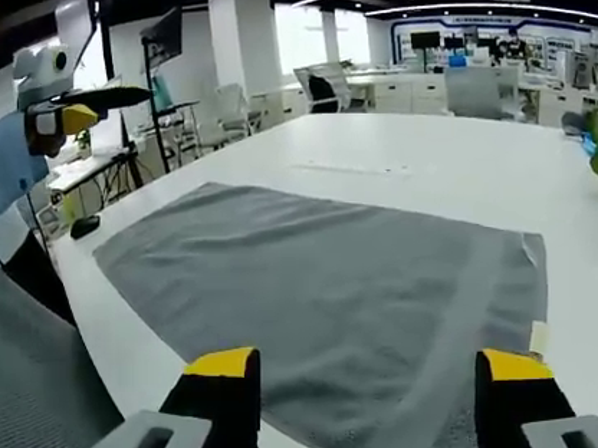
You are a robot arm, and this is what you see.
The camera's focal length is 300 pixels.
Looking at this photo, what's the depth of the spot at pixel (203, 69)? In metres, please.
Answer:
Around 4.624 m.
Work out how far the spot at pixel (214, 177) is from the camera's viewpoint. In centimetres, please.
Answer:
It's 76.3 cm away.
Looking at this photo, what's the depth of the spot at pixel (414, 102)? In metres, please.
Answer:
Looks like 2.505 m.
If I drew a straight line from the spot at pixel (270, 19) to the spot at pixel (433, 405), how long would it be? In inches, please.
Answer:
It's about 238.0 in.
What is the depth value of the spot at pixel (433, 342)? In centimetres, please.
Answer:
Depth: 22.6 cm.
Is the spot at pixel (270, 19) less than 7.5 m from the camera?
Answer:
Yes
